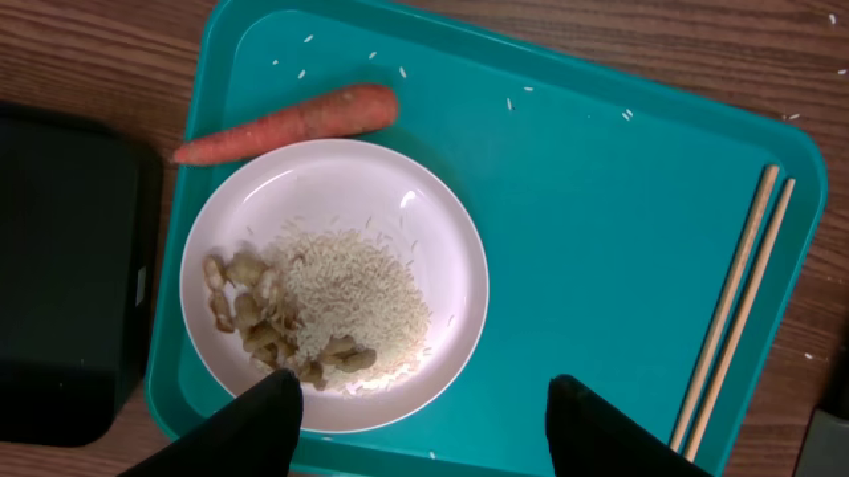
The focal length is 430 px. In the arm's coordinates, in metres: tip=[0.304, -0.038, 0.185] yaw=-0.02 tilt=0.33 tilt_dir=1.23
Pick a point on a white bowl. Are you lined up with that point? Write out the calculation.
White bowl: pixel (328, 183)
Going straight down, the gripper lands at: (393, 250)
Offset right in the picture ≈ -0.040 m
Offset up in the picture ≈ 0.041 m
Picture right, in the arm's axes = (cos(yaw), sin(yaw)) = (cos(-0.02), sin(-0.02)) = (1.000, -0.020)
Picture up, in the arm's axes = (-sin(yaw), cos(yaw)) = (0.020, 1.000)
Move = offset right × picture right + offset up × picture up = -0.040 × (1.000, -0.020) + 0.041 × (0.020, 1.000) = (-0.039, 0.042) m
Target = tip + move = (0.304, -0.038) + (-0.039, 0.042) = (0.265, 0.004) m
Length of the move = √((-0.039)² + 0.042²) = 0.057 m
Lined up (within 0.02 m)? 0.057 ≥ 0.02, so no
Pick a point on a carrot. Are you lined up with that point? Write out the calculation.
Carrot: pixel (354, 110)
Going straight down, the gripper lands at: (393, 250)
Offset right in the picture ≈ -0.022 m
Offset up in the picture ≈ 0.083 m
Picture right, in the arm's axes = (cos(yaw), sin(yaw)) = (cos(-0.02), sin(-0.02)) = (1.000, -0.020)
Picture up, in the arm's axes = (-sin(yaw), cos(yaw)) = (0.020, 1.000)
Move = offset right × picture right + offset up × picture up = -0.022 × (1.000, -0.020) + 0.083 × (0.020, 1.000) = (-0.020, 0.083) m
Target = tip + move = (0.304, -0.038) + (-0.020, 0.083) = (0.284, 0.045) m
Length of the move = √((-0.020)² + 0.083²) = 0.085 m
Lined up (within 0.02 m)? 0.085 ≥ 0.02, so no
